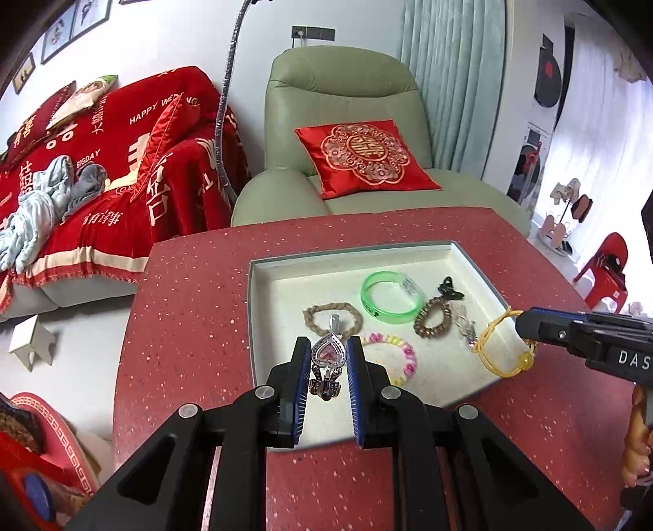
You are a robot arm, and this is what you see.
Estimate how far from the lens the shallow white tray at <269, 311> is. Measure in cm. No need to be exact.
28 cm
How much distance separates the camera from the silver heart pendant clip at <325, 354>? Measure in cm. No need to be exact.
13 cm
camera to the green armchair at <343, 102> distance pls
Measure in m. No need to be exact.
0.89 m
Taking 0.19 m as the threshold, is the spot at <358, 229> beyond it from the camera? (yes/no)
yes
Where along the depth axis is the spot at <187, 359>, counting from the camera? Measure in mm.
227 mm
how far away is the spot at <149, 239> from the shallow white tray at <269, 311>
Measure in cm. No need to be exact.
63 cm
